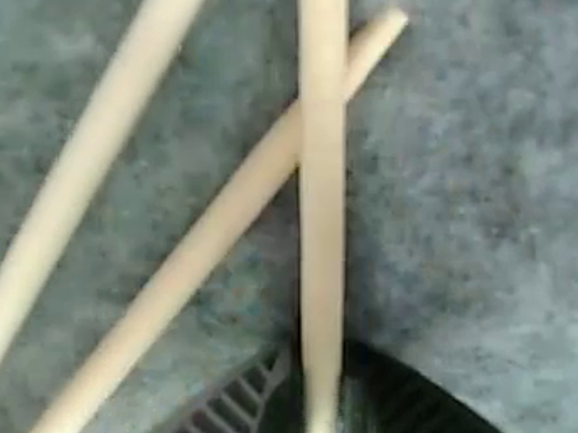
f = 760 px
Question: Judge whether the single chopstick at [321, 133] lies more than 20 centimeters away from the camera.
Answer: Nope.

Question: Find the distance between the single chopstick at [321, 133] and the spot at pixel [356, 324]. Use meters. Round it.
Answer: Around 0.03 meters, point to point.

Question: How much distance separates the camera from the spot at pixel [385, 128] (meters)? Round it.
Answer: 0.10 meters or so.

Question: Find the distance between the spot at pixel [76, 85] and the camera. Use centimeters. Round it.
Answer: It's roughly 10 centimeters from the lens.

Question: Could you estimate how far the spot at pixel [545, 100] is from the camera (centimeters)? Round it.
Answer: Around 10 centimeters.

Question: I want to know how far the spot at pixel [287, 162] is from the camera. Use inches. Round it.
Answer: It's about 4 inches away.

